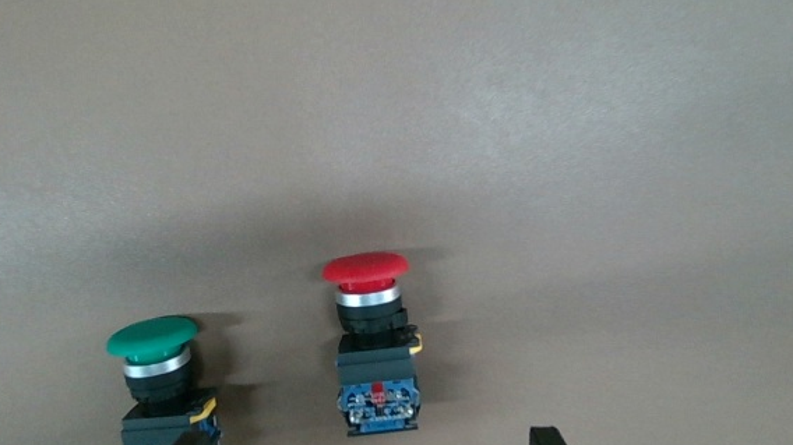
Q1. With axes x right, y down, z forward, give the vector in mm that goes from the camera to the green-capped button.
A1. (-111, 43, 236)

